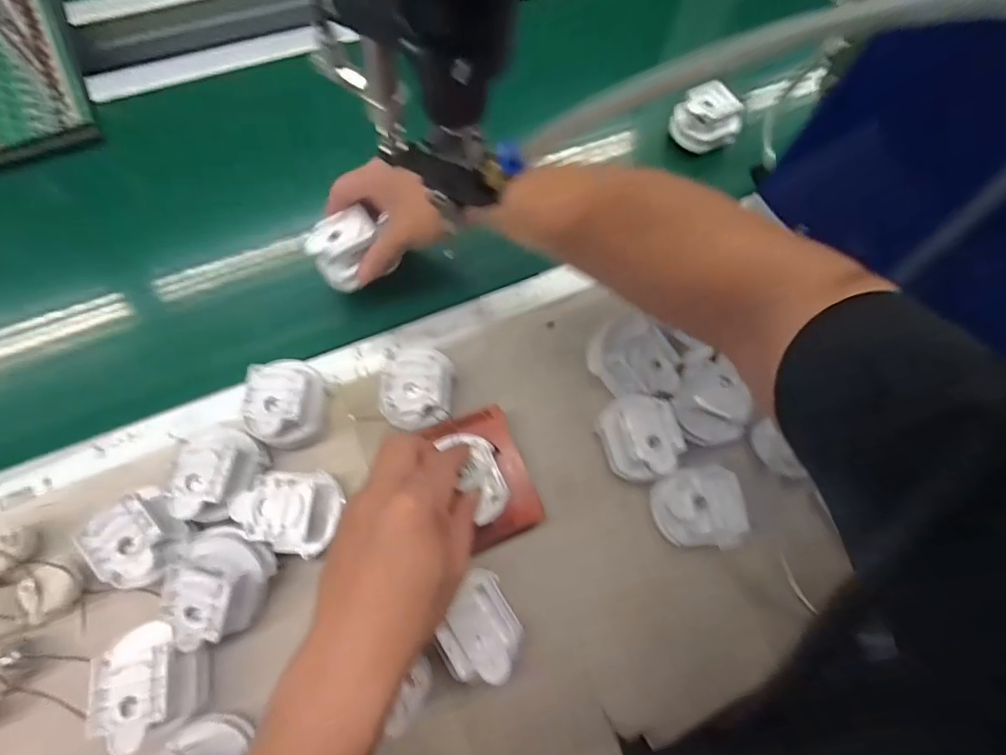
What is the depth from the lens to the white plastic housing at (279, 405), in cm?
39.7
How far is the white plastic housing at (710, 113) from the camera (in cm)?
53.2
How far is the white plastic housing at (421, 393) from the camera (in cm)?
40.8
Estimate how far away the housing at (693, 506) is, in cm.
37.6
